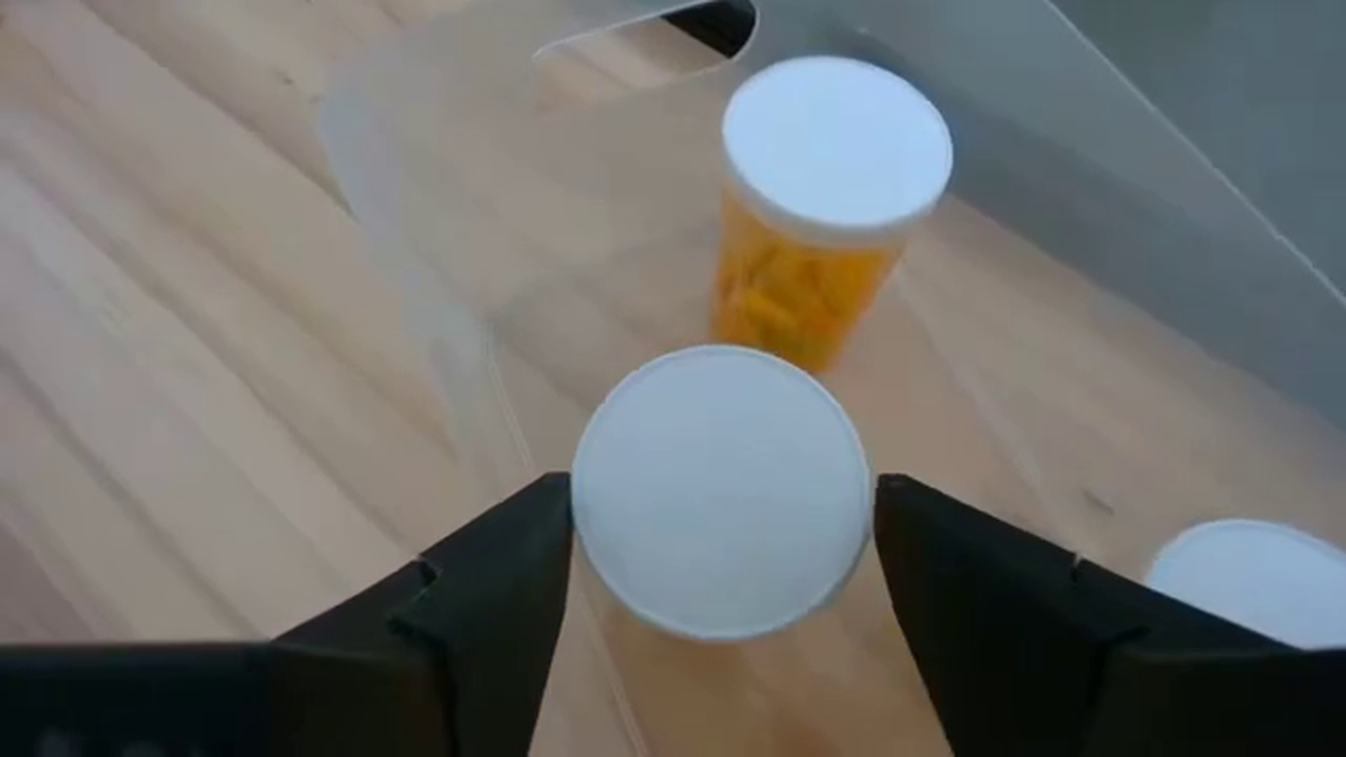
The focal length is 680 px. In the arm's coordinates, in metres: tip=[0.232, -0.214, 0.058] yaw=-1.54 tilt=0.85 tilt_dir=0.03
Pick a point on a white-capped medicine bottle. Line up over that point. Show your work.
White-capped medicine bottle: at (722, 490)
Where the gripper would land: (734, 496)
Error right in the image ~ -0.002 m
Error up in the image ~ -0.001 m
Image right, in the arm's axes = (cos(yaw), sin(yaw)) = (cos(-1.54), sin(-1.54)) = (0.031, -1.000)
Image up, in the arm's axes = (-sin(yaw), cos(yaw)) = (1.000, 0.031)
Move = error right * image right + error up * image up = -0.002 * (0.031, -1.000) + (-0.001) * (1.000, 0.031) = (-0.001, 0.002) m
New position = tip + move = (0.232, -0.214) + (-0.001, 0.002) = (0.231, -0.212) m
Length of the move = sqrt((-0.001)**2 + 0.002**2) = 0.002 m
Already lined up (within 0.02 m)? 0.002 < 0.02, so yes
